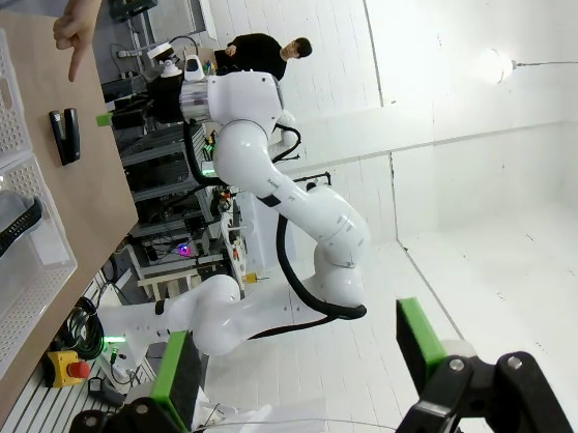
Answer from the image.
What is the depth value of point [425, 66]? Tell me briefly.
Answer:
Roughly 3.3 m from the viewpoint.
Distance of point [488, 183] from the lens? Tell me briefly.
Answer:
Close to 3.9 m.
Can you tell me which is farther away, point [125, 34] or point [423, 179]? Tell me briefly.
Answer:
The farther one is point [423, 179].
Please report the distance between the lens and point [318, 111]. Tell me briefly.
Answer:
The camera is 3.5 m from point [318, 111].
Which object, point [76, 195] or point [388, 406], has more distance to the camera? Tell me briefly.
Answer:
My answer is point [388, 406].
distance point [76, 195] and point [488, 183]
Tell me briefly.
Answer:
Somewhere around 4.2 m.
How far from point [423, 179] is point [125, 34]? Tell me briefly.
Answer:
It comes to 3.3 m.
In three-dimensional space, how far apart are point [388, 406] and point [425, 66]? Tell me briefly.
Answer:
It comes to 3.0 m.
